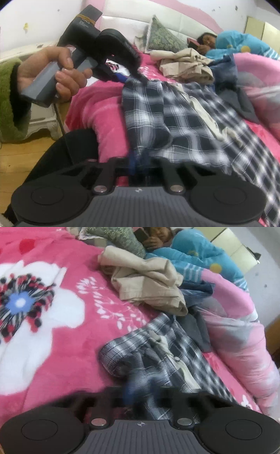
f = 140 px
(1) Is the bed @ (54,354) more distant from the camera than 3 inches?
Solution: yes
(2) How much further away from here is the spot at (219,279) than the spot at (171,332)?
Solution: 6.1 inches
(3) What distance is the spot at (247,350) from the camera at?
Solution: 21.5 inches
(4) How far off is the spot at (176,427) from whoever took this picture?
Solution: 2.4 inches
